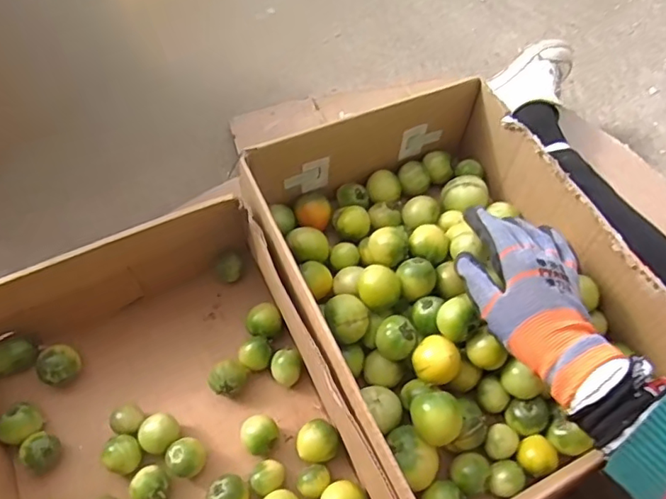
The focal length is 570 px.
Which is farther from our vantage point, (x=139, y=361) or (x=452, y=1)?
(x=452, y=1)

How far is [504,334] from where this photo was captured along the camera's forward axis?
1.378ft

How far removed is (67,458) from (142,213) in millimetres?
382

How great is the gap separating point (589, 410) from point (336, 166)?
0.33 metres

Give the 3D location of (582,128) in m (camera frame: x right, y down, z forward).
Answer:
(0.317, -0.153, 0.724)

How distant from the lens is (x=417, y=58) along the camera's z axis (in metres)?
0.92

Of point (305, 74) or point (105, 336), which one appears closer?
point (105, 336)

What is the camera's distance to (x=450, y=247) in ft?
1.75

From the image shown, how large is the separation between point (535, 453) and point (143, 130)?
0.65 meters

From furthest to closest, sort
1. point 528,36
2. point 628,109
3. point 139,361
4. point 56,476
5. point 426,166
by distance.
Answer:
point 528,36, point 628,109, point 426,166, point 139,361, point 56,476

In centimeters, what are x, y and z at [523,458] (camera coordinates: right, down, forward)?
(15.7, 17.3, 47.2)

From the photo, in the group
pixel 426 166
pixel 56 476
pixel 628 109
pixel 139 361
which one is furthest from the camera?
pixel 628 109

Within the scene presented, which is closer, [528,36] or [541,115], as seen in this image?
[541,115]

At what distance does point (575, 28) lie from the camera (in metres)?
0.96

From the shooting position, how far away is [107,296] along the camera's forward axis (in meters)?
0.54

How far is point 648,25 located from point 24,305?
101.5cm

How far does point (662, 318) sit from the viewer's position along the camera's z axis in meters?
0.46

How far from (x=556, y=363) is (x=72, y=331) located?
1.392 feet

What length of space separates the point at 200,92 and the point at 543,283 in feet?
2.01

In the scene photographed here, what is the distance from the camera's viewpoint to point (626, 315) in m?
0.50

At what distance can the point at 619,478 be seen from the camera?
0.36 m

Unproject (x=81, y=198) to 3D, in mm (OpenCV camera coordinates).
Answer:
(-339, -68, 771)

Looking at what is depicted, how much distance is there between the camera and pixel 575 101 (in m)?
0.87
